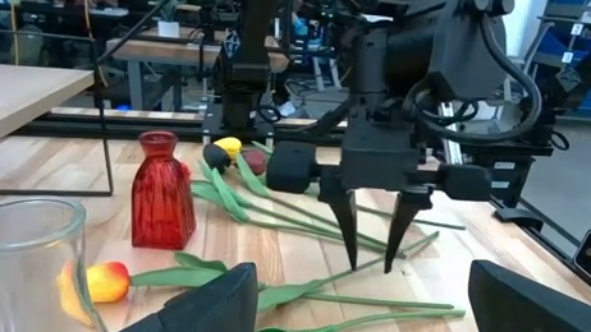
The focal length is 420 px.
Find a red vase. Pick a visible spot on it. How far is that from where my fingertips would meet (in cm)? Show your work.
Where the fingertips would meet: at (367, 280), depth ≈ 11.0 cm
Red vase: at (160, 193), depth ≈ 40.3 cm
Ahead = object depth - fingertip depth = 40.3 - 11.0 = 29.3 cm
Right of the fingertips ≈ -17.4 cm
Down from the fingertips ≈ -3.3 cm
Distance = √(ahead² + right² + down²) = √(29.3² + (-17.4)² + (-3.3)²) = 34.2 cm
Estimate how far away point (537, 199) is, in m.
2.94
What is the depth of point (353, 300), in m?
0.38
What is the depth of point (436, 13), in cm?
29.6
